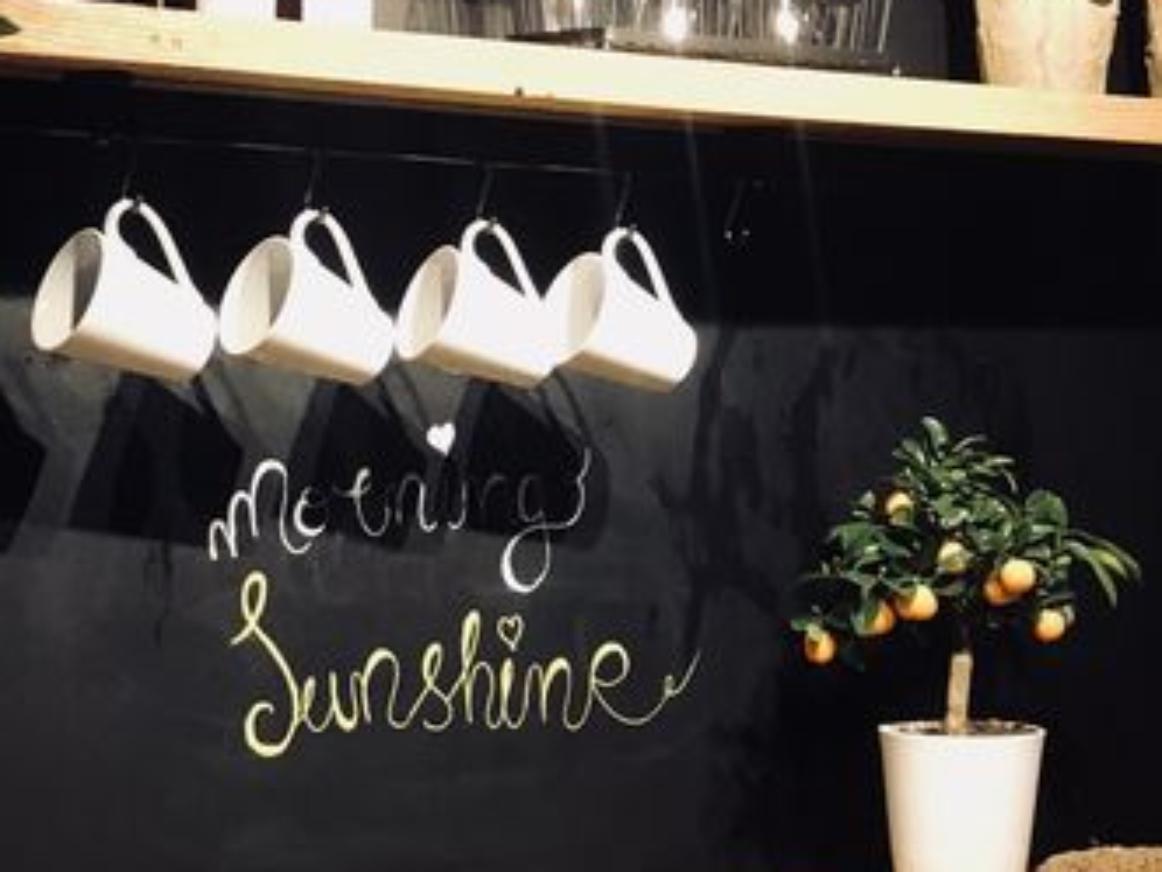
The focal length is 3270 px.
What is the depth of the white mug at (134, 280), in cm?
230.9
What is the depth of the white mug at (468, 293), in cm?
248.0
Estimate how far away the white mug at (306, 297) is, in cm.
239.8
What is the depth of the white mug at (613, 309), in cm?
255.3
